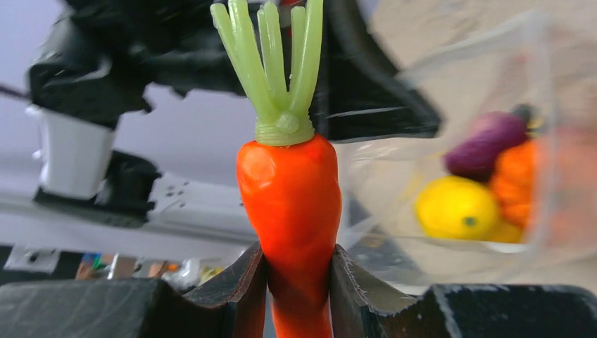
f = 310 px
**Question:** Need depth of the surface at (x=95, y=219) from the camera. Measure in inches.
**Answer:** Looks like 15.6 inches.

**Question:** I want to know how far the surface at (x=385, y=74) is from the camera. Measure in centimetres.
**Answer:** It's 18.1 centimetres away.

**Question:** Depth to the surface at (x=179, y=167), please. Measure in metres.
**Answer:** 0.735 metres.

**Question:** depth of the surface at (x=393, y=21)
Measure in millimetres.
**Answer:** Its depth is about 605 millimetres.

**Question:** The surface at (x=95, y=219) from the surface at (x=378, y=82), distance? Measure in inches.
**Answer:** Roughly 15.7 inches in a straight line.

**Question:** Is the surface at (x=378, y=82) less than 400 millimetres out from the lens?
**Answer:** Yes

